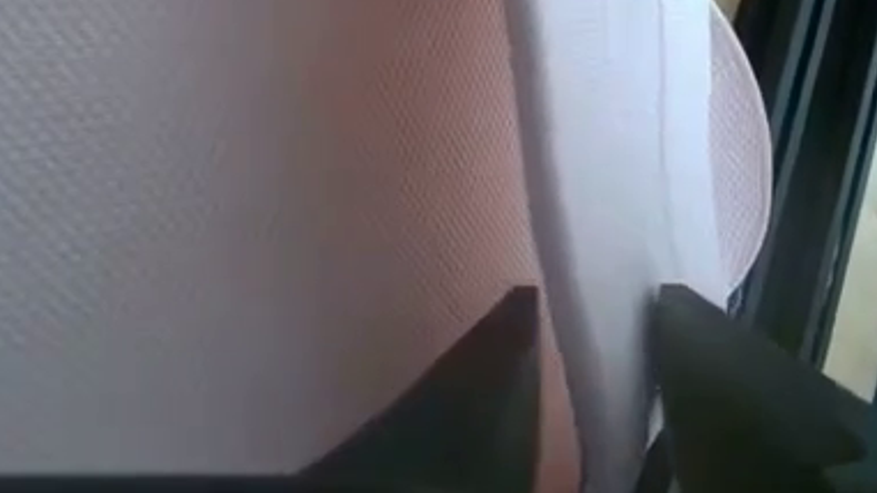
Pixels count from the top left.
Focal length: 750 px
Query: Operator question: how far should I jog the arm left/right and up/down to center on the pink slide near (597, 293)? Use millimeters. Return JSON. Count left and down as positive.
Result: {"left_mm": 3, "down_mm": -11}
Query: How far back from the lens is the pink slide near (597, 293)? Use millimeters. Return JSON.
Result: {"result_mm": 91}
